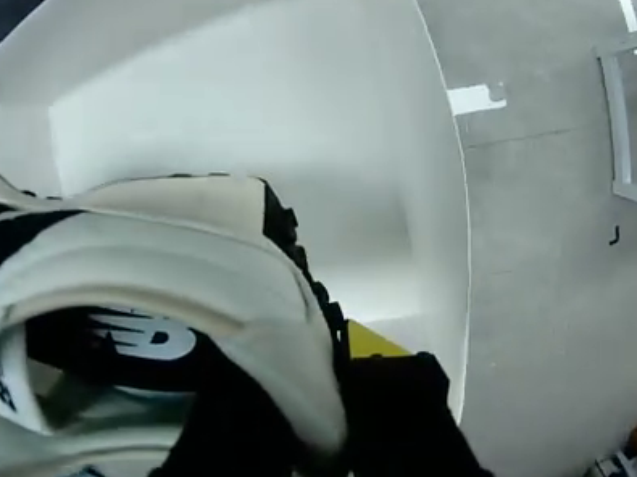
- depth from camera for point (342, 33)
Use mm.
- Point (342, 33) lies at roughly 234 mm from the camera.
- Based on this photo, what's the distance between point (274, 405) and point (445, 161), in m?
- The distance separating point (274, 405) and point (445, 161) is roughly 0.112 m.
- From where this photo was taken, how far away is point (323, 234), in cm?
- From the viewpoint of this photo, point (323, 234) is 28.8 cm away.
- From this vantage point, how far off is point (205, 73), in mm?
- The depth of point (205, 73) is 258 mm.
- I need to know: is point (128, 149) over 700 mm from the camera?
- no
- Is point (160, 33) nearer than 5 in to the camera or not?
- no
